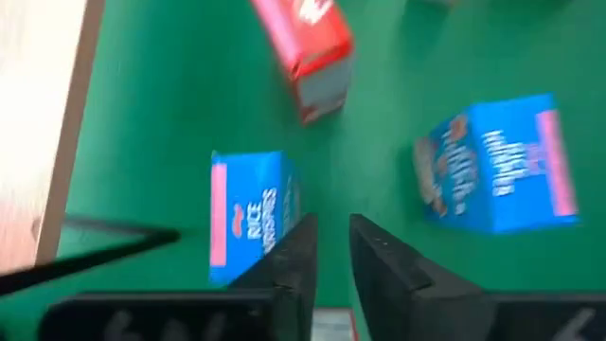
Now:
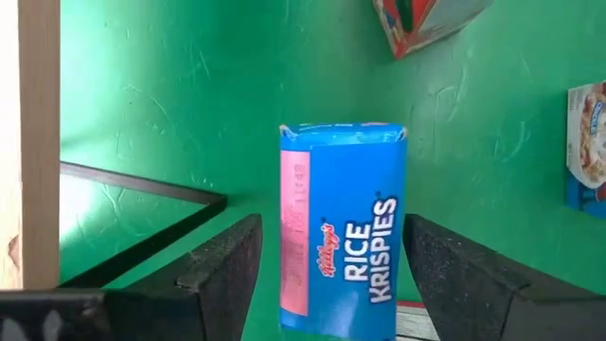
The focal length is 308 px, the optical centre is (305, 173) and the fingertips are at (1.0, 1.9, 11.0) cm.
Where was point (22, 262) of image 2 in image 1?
[39, 237]
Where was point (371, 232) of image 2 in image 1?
[262, 206]
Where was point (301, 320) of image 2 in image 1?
[222, 272]
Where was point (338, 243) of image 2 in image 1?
[243, 215]
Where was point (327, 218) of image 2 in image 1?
[237, 200]
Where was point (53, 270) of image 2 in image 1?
[53, 249]
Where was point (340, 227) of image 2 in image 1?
[244, 204]
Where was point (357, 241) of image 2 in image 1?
[254, 212]
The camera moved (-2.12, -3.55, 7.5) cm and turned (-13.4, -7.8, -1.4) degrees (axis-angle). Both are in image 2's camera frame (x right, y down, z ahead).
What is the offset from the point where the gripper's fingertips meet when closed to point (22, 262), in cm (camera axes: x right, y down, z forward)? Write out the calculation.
Same point in image 1: (39, 237)
Lens distortion: small
Corrected for the turn = (39, 237) rotated by (13.4, 7.8, 1.4) degrees = (108, 156)
Disparity in y = 156 - 262 = -106 px
Pixels from centre = 156 - 173 = -17 px
Depth = (focal length * move down - pixels from centre * move ahead) / disparity = (308 * (-3.55) - (-17) * 7.5) / (-106) = (-1093.4 - (-127.5)) / (-106) = -965.9 / (-106) = 9.1 cm
Right of the camera: about -8.5 cm
Down from the camera: about 2.7 cm
Offset = (right, down, depth) - fingertips = (-8.5, 2.7, 9.1) - (1.0, 1.9, 11.0) = (-9.5, 0.8, -1.9) cm
Between the fingers? no
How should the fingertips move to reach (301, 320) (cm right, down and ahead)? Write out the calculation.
Same point in image 1: (222, 272)
Lens distortion: small
Corrected for the turn = (222, 272) rotated by (13.4, 7.8, 1.4) degrees = (267, 194)
Disparity in y = 194 - 320 = -126 px
Pixels from centre = 194 - 173 = 21 px
Depth = (focal length * move down - pixels from centre * move ahead) / disparity = (308 * (-3.55) - 21 * 7.5) / (-126) = (-1093.4 - 157.5) / (-126) = -1250.9 / (-126) = 9.9 cm
Right of the camera = (x - centre x) * depth / focal length = (301 - 305) * 9.9 / 308 = -0.1 cm
Down from the camera = (y - centre y) * depth / focal length = (320 - 173) * 9.9 / 308 = 4.7 cm
Offset = (right, down, depth) - fingertips = (-0.1, 4.7, 9.9) - (1.0, 1.9, 11.0) = (-1.1, 2.8, -1.1) cm
Between the fingers? no
